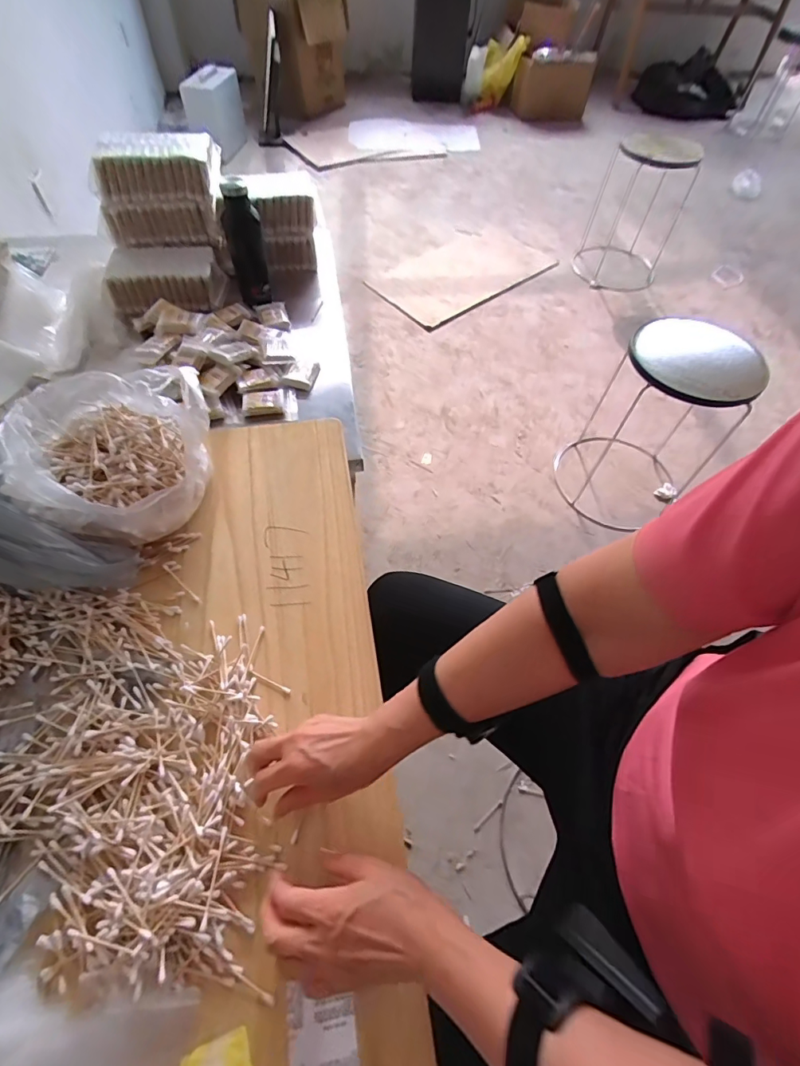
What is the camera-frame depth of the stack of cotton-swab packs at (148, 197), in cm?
92.3
